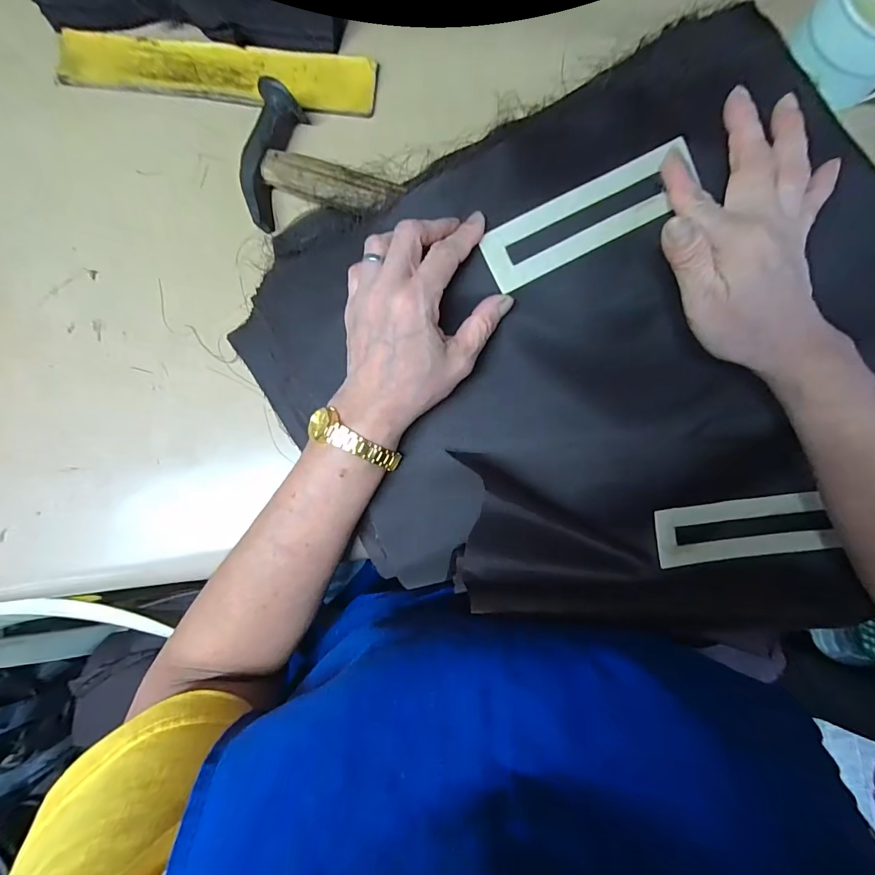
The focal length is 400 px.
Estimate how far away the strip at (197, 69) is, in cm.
34.2
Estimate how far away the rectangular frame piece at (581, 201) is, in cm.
27.5
